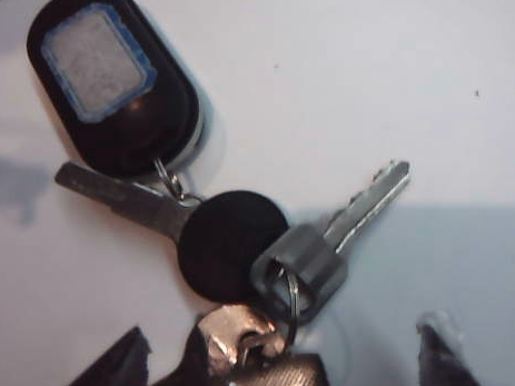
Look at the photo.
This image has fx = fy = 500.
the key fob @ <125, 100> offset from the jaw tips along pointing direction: 6 cm.
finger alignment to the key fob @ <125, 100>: Left: 5 cm, up: 2 cm.
